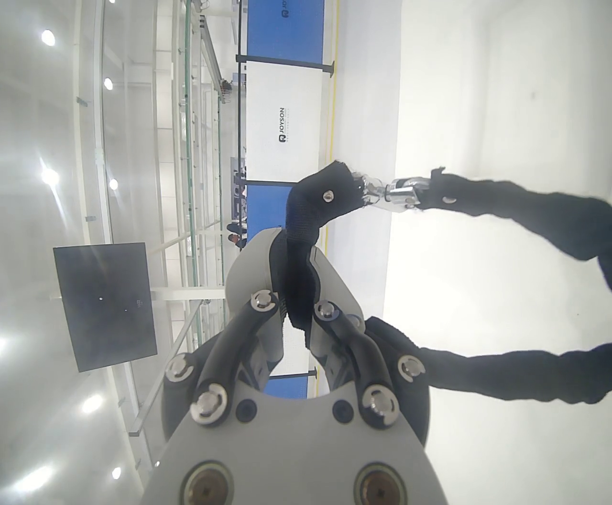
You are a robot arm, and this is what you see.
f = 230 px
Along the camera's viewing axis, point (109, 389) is 3.53 m out.
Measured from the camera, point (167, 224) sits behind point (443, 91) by 5.03 m.
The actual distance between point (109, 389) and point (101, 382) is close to 0.18 m.
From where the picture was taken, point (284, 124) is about 2.85 m away.
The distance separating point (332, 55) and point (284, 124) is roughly 1.05 m.
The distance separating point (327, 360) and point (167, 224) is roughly 6.21 m.
